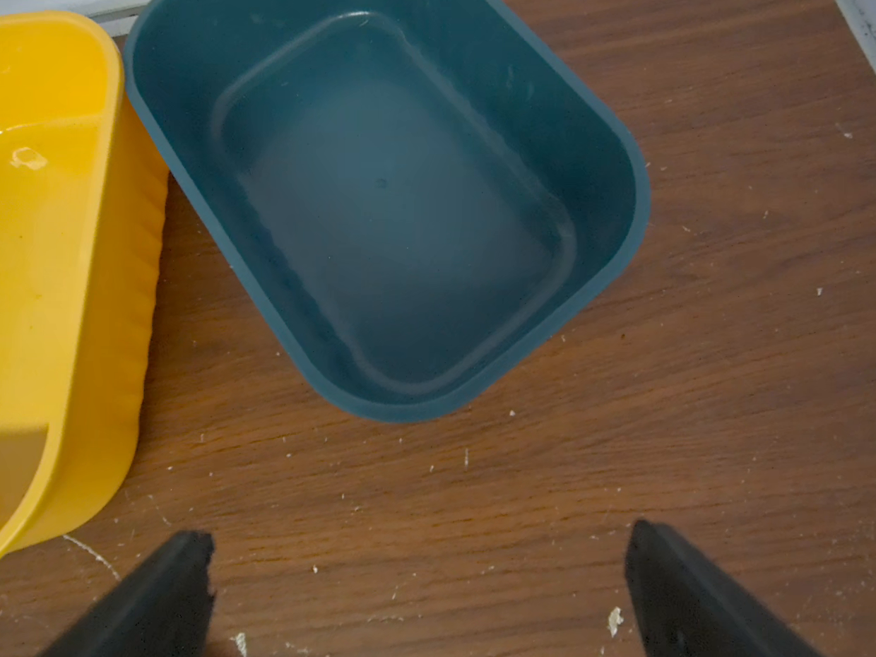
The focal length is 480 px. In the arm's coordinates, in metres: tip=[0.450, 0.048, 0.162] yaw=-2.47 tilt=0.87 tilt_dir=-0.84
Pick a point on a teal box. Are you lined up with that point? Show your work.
Teal box: pixel (388, 211)
Where the gripper would land if it went straight down: (423, 528)
Error right in the image ≈ -0.017 m
Error up in the image ≈ 0.152 m
Image right, in the arm's axes = (cos(yaw), sin(yaw)) = (cos(-2.47), sin(-2.47)) = (-0.783, -0.622)
Image up, in the arm's axes = (-sin(yaw), cos(yaw)) = (0.622, -0.783)
Move = error right × image right + error up × image up = -0.017 × (-0.783, -0.622) + 0.152 × (0.622, -0.783) = (0.108, -0.108) m
New position = tip + move = (0.450, 0.048) + (0.108, -0.108) = (0.558, -0.060) m
Length of the move = √(0.108² + (-0.108)²) = 0.153 m
Lined up (within 0.02 m)? 0.153 ≥ 0.02, so no
